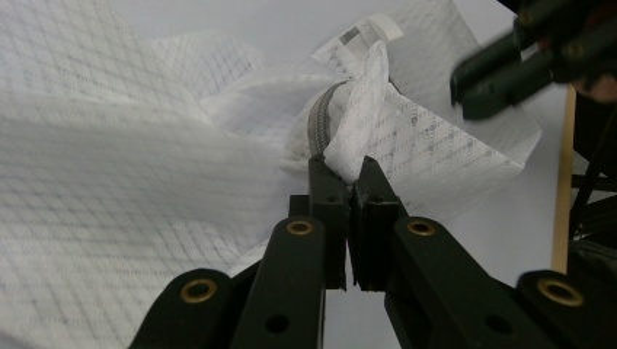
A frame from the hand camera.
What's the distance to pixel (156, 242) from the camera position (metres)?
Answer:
approx. 0.142 m
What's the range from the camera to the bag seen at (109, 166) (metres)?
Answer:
approx. 0.142 m
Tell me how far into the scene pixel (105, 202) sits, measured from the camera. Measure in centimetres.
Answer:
approx. 14.0 cm
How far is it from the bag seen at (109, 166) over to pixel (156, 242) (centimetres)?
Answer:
approx. 4.0 cm
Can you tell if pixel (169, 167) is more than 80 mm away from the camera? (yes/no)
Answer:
yes
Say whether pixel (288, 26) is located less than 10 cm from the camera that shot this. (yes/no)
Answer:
no
